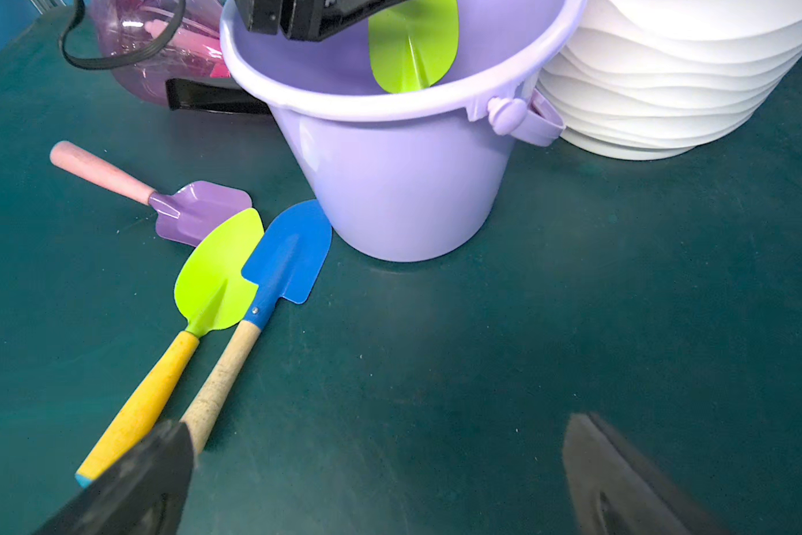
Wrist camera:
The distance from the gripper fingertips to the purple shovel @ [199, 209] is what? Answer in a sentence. It's 14 inches.
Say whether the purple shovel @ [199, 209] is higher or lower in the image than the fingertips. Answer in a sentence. In the image, the purple shovel @ [199, 209] appears higher than the fingertips.
